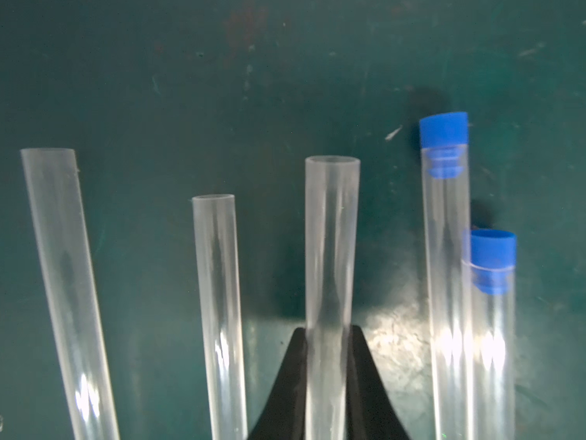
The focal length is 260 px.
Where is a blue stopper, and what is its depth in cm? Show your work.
Pixel: (444, 130)
Opposite edges: (420, 132), (467, 128)
Apparent span = √((467 − 420)² + (132 − 128)²) = 47 px
Physical span ≈ 1.6 cm
Distance from the camera = focal length × physical span ÷ apparent span = 260 × 1.6 ÷ 47 = 8.9 cm
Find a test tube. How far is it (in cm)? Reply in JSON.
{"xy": [49, 165], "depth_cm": 10.8}
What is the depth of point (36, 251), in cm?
11.4
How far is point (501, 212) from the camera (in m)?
0.099
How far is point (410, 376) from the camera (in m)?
0.107
